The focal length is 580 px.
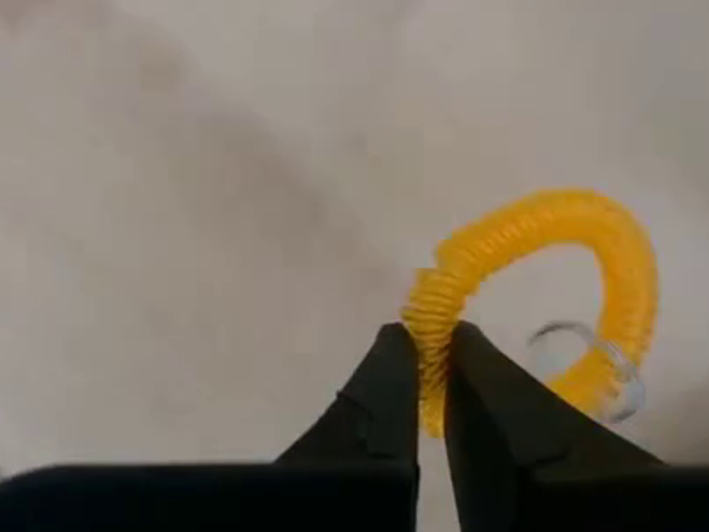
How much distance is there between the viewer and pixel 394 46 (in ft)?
0.537

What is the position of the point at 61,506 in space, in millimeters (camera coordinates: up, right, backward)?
(-15, -18, -36)

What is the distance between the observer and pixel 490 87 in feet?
0.549

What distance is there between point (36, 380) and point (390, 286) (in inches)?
5.03

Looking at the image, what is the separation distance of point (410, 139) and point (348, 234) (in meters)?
0.036

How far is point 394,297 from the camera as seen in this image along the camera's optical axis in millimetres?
191

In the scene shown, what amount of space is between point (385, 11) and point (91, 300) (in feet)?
0.430

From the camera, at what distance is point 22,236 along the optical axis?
18.4cm

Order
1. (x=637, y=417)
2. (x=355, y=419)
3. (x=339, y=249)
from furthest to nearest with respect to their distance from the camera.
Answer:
(x=637, y=417) > (x=339, y=249) > (x=355, y=419)

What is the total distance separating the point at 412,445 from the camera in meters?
0.064

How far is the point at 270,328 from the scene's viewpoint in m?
0.195

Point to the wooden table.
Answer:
[119, 140]

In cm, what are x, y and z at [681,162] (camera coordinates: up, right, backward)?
(3.2, 10.2, -17.5)

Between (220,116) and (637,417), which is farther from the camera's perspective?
(637,417)

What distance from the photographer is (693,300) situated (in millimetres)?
191

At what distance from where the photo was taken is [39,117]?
6.74 inches

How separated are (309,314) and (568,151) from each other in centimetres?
9.8

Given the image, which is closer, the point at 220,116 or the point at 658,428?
the point at 220,116

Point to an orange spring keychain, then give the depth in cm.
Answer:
[553, 291], 19.0 cm
